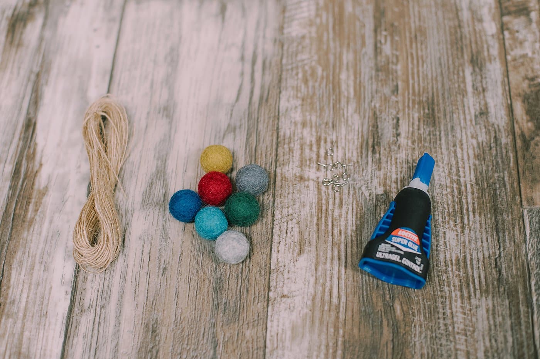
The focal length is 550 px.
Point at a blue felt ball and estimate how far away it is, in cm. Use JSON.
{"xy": [184, 205], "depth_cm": 39.4}
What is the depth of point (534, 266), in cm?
39.3
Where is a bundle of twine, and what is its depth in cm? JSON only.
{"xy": [102, 186], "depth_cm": 42.0}
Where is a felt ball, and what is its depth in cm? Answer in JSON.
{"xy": [242, 209], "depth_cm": 39.1}
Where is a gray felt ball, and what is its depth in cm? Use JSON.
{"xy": [232, 246], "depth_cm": 38.2}
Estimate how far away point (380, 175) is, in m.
0.43
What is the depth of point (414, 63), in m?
0.47
